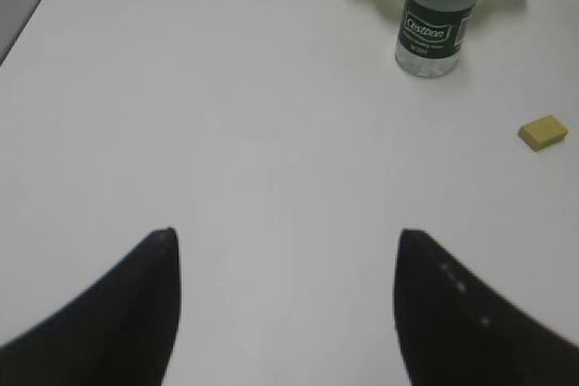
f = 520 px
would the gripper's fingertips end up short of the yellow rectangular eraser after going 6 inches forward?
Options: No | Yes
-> Yes
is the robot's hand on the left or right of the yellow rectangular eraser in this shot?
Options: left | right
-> left
